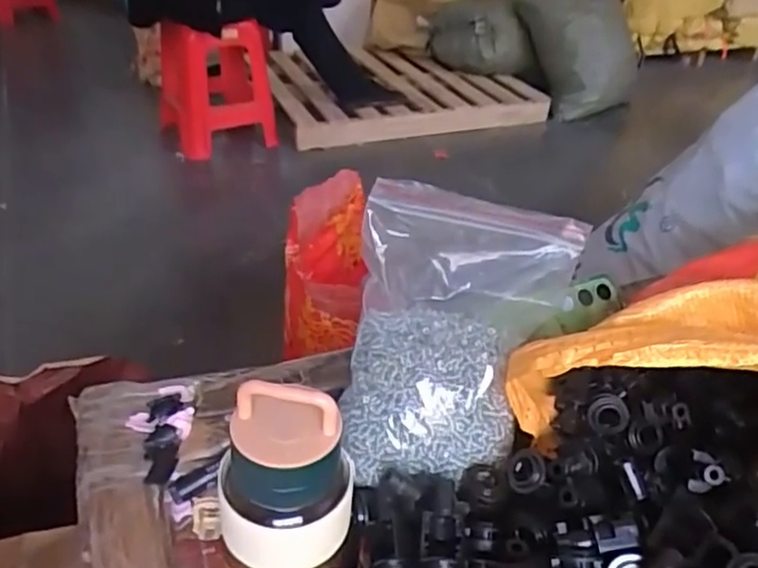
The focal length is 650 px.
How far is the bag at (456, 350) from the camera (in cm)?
43.8
